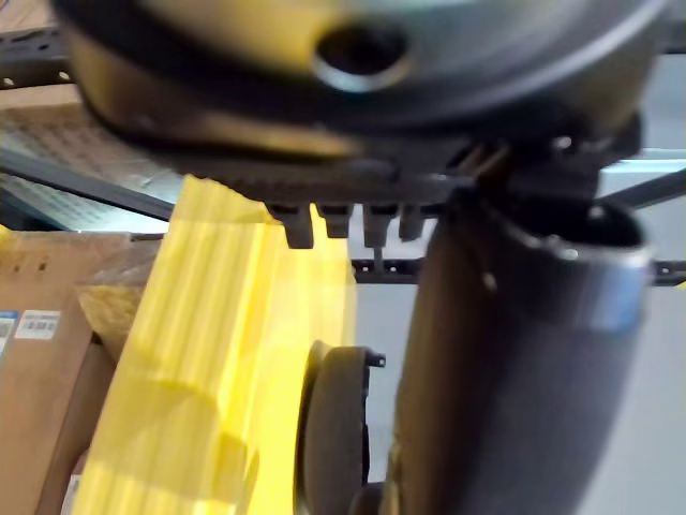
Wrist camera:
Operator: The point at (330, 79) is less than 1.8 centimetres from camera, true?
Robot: No
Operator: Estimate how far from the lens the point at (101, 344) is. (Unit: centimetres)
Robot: Approximately 35 centimetres
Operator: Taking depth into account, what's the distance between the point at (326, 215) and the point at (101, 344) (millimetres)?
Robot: Approximately 372 millimetres
